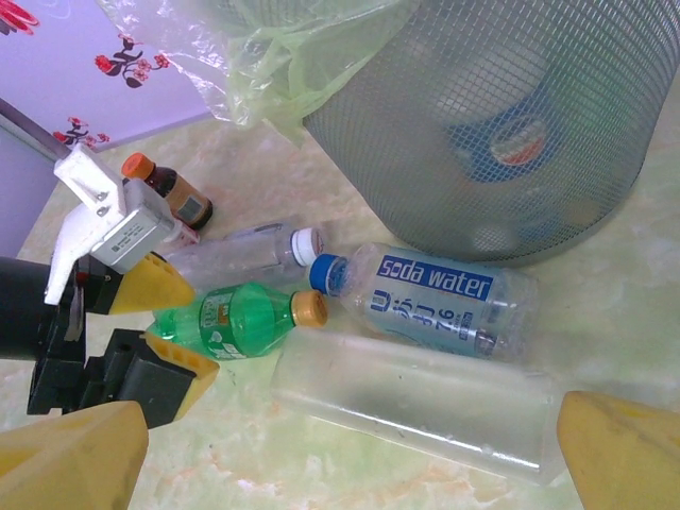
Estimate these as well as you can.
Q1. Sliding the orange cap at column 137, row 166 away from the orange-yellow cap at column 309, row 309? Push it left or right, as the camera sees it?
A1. left

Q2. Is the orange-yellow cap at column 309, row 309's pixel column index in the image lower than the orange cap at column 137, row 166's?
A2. no

